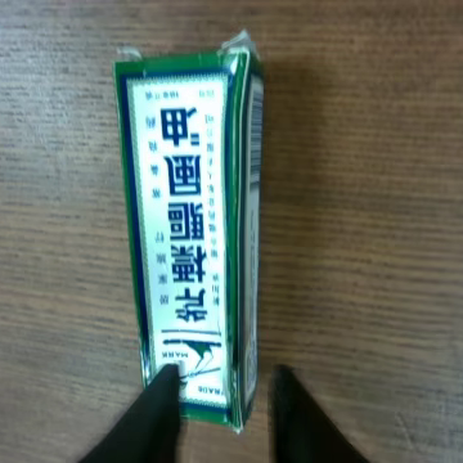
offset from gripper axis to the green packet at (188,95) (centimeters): 1 left; 6 up
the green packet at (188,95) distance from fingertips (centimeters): 6
